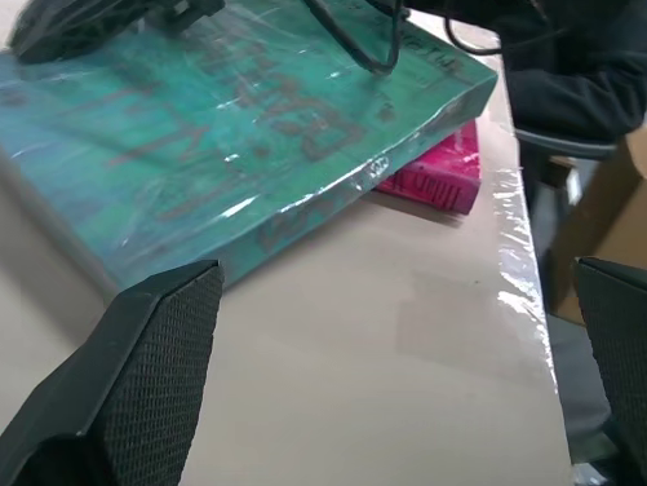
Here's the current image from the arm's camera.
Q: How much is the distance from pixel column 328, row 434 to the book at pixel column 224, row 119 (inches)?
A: Roughly 6in in a straight line.
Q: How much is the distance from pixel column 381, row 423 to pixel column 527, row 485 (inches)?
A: Roughly 2in in a straight line.
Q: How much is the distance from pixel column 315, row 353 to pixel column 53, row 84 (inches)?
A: Roughly 7in in a straight line.
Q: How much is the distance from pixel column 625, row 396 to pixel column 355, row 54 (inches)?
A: Roughly 9in in a straight line.
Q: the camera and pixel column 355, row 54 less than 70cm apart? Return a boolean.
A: true
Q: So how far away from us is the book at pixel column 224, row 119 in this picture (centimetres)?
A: The book at pixel column 224, row 119 sits about 24cm away.
